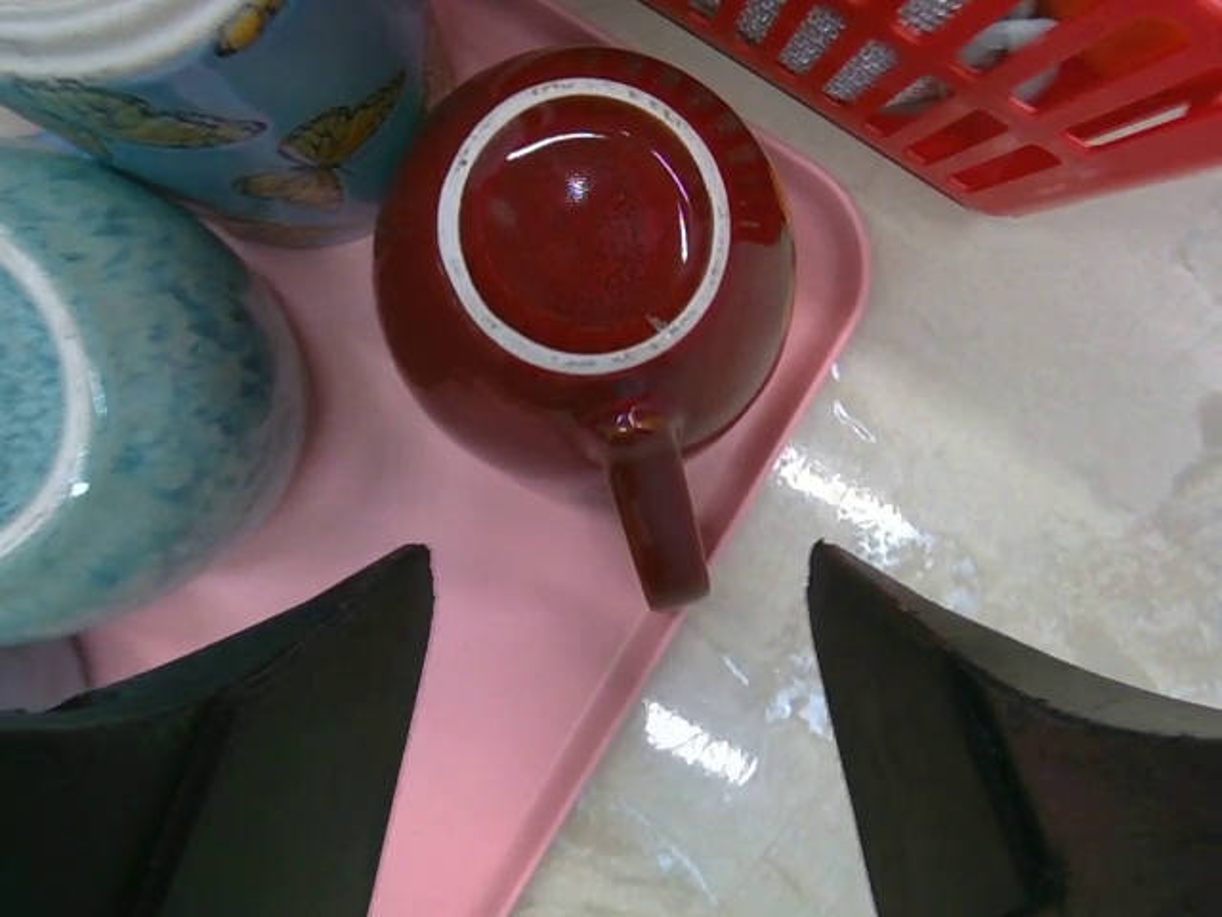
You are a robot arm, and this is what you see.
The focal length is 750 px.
To stop the handle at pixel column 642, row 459 from being pushed sideways into the rounded teal glazed mug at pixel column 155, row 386, which side of the handle should a stopper go on, left or right, as the camera sees it?
(A) left (B) right
Answer:
A
If the image were flipped so that up becomes down, which side of the rounded teal glazed mug would the handle be on, left or right?
(A) right (B) left
Answer:
A
